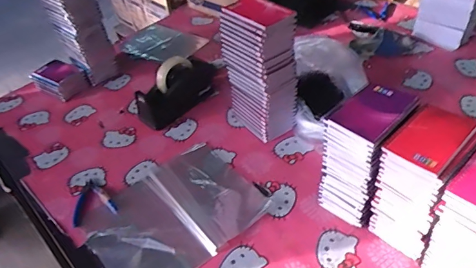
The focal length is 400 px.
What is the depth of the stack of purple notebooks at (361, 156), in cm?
68.8
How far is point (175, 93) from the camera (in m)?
0.96
